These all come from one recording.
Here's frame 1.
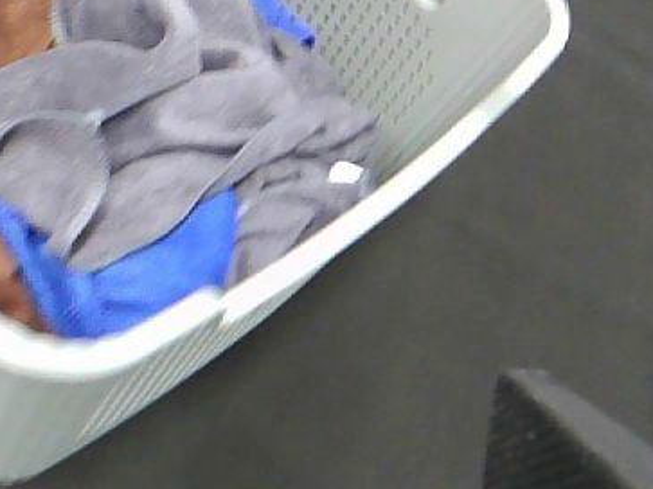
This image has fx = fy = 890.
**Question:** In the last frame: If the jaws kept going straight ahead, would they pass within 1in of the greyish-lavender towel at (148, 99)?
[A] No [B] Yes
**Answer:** A

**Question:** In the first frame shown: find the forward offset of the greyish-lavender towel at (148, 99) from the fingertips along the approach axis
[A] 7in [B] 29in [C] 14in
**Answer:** C

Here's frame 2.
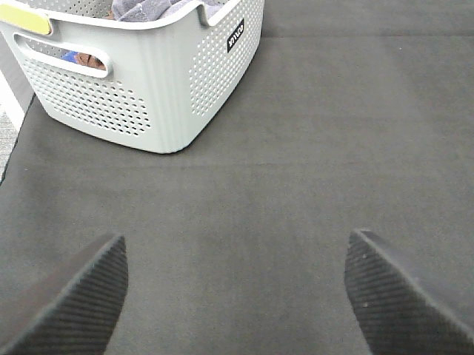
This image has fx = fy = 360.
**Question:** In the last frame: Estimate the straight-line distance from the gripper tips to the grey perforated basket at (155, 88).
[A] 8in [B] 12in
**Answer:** B

